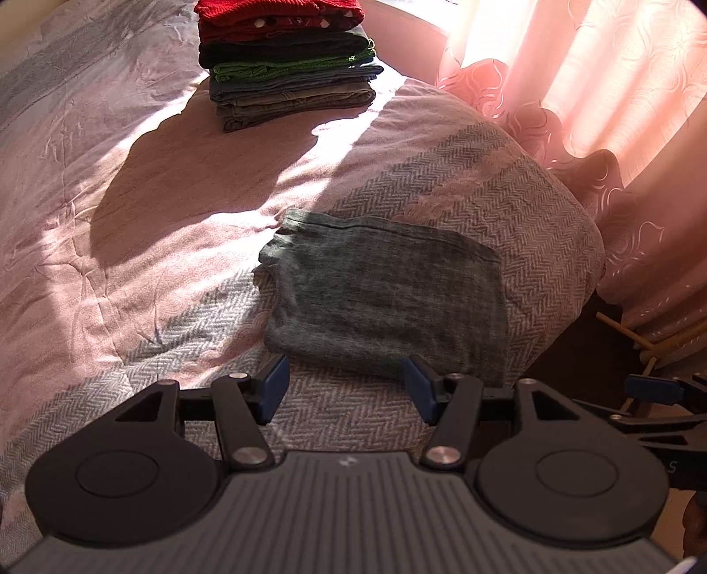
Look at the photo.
Question: Depth of point (243, 421) from the viewer?
Answer: 7.4 centimetres.

Question: Find the distance between point (394, 154) and the camera.
Answer: 47.5 centimetres.

Question: Compute the depth of point (106, 220) in camera coordinates.
Answer: 42.7 centimetres.

Question: Tell me the distance from the viewpoint to point (117, 369).
Answer: 33.5 centimetres.

